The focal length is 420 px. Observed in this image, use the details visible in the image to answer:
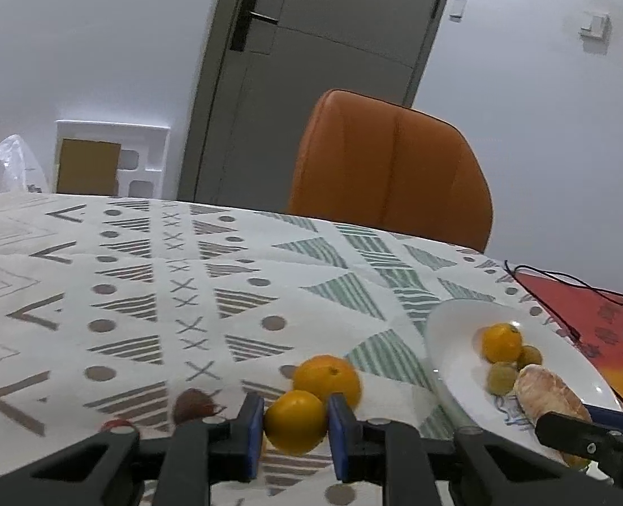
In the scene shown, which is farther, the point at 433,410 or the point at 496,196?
the point at 496,196

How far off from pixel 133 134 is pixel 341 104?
1.06m

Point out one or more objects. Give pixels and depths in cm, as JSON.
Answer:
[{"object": "white plate", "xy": [440, 321], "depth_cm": 32.5}, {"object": "orange chair", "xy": [393, 174], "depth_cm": 82.7}]

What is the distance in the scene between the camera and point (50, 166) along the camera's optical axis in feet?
4.66

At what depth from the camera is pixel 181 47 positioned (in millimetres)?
1382

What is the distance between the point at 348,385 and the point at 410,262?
28.1cm

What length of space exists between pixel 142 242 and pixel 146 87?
1.30m

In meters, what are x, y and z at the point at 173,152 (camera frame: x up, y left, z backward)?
(0.404, 0.538, -1.567)

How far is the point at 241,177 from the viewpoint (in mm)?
1693

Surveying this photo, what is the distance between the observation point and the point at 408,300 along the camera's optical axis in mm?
400

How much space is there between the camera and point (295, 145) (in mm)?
1690

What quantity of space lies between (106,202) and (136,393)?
0.926 ft

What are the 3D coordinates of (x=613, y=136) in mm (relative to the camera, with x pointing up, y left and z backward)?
(316, -750, -824)

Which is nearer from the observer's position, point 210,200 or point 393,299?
point 393,299

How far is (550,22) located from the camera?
1.00 meters

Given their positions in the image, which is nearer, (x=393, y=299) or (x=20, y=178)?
(x=393, y=299)

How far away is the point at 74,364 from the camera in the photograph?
215 mm

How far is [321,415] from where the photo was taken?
5.10 inches
